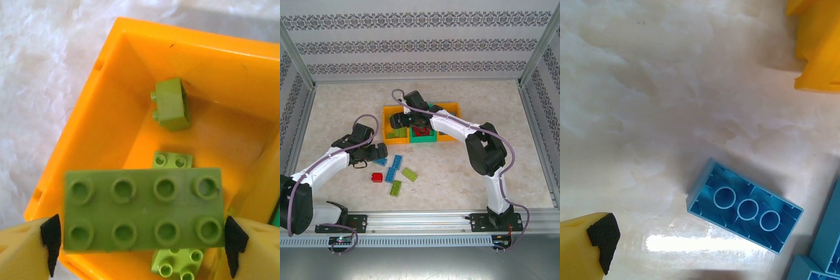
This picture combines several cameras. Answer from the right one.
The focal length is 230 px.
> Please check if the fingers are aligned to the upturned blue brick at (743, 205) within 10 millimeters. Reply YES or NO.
NO
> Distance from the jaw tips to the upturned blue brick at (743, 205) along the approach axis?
4.0 centimeters
